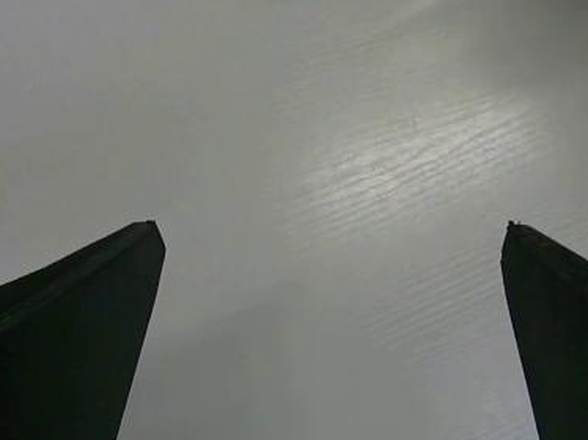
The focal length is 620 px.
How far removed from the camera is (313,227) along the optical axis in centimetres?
34.6

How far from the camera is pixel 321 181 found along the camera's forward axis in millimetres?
347

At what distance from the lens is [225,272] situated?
1.116ft

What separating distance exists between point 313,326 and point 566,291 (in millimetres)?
247

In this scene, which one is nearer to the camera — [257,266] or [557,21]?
[257,266]

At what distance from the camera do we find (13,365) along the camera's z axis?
9.4cm

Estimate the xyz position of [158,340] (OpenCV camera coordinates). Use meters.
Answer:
(-0.070, 0.062, 0.336)

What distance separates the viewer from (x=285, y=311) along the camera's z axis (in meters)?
0.342

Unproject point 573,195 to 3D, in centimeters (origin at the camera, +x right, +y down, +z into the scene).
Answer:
(17.0, -1.4, 36.1)

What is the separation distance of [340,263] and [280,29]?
13.8cm

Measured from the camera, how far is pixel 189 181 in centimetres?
34.1

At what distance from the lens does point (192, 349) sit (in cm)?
33.7

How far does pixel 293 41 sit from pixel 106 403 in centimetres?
26.3

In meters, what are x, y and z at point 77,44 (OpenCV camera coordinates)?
(-0.117, -0.095, 0.338)

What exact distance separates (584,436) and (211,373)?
0.259 m

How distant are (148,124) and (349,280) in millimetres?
139

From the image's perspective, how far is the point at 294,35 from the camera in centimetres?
34.9

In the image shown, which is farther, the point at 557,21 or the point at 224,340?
the point at 557,21

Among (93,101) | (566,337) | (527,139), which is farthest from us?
(527,139)

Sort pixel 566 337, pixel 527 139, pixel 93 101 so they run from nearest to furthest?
pixel 566 337 → pixel 93 101 → pixel 527 139

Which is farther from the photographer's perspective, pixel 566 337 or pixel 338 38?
pixel 338 38

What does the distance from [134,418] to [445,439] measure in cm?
16.7

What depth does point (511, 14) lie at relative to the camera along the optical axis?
363 millimetres
